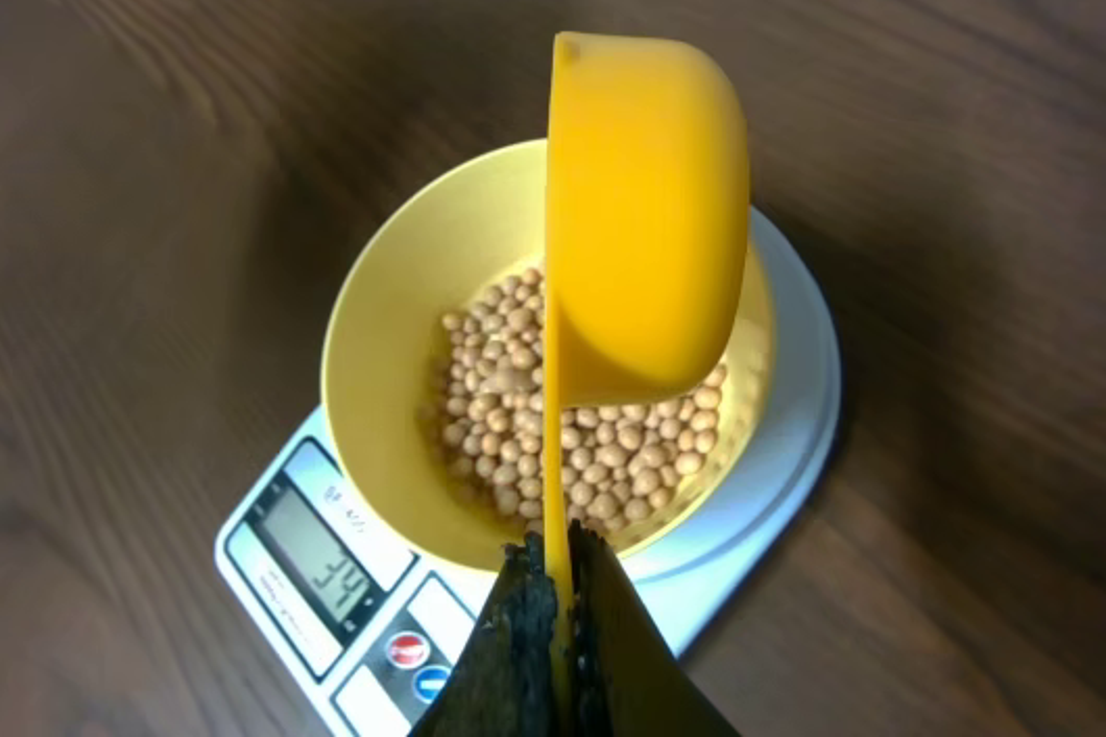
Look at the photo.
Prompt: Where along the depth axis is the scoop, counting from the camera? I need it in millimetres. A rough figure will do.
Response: roughly 108 millimetres

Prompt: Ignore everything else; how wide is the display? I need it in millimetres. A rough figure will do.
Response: roughly 19 millimetres

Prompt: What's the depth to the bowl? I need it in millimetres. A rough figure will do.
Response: roughly 211 millimetres

